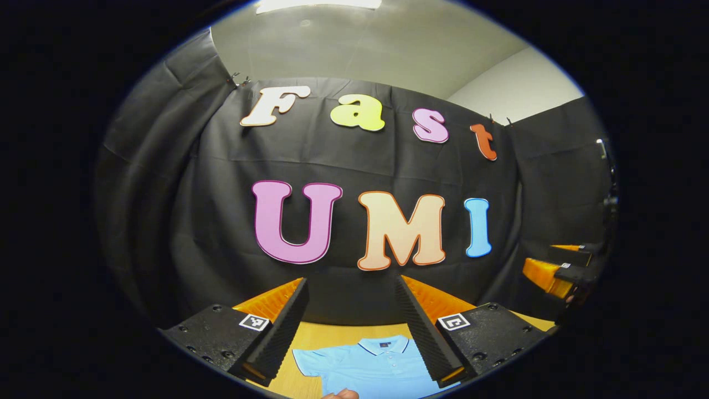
Now find how far the wooden table at <323, 334> is from the spot at <459, 292>. (in mm) No need to be exact. ~562mm
Between the wooden table at <323, 334> and the spot at <440, 270>, what's closest to the camera? the wooden table at <323, 334>
The spot at <453, 94> vs the spot at <459, 292>: how much deeper into the scene is the first (mm)? No need to be exact. ~1217mm
